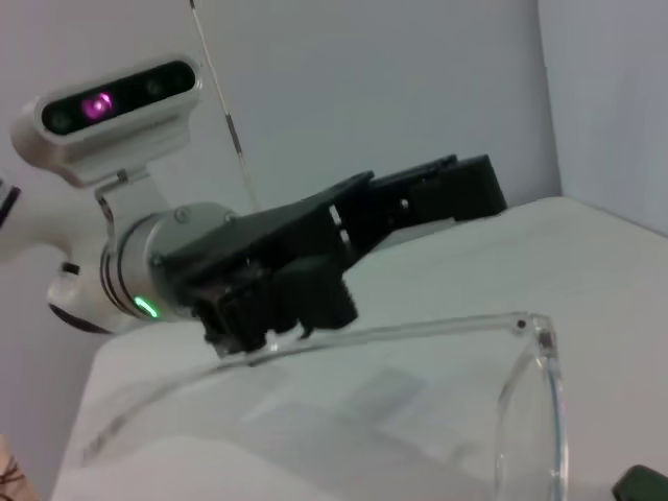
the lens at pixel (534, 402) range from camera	45.3 centimeters
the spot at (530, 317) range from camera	55.6 centimeters
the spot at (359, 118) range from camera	72.2 centimeters
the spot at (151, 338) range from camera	69.5 centimeters
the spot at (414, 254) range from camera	75.2 centimeters
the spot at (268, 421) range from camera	49.9 centimeters
